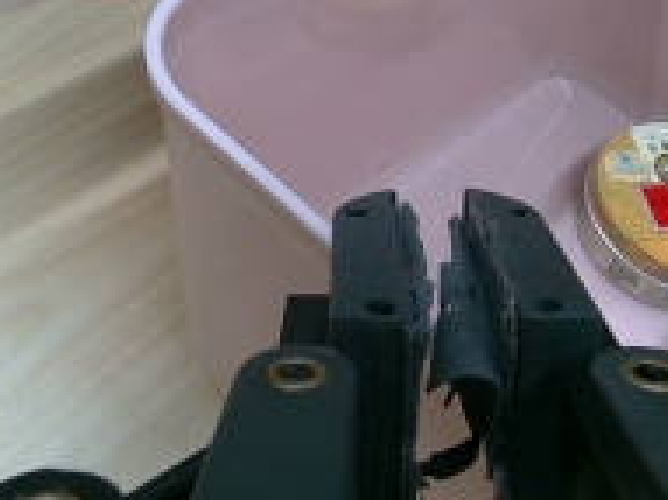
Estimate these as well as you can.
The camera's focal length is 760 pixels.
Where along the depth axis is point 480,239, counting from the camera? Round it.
10 centimeters
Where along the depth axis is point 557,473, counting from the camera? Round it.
8 centimeters
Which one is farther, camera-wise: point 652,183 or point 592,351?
point 652,183
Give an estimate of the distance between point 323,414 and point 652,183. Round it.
23 centimeters
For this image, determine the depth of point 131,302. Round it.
25 centimeters
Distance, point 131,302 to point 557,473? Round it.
19 centimeters
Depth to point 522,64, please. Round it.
29 centimeters
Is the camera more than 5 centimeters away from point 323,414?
yes
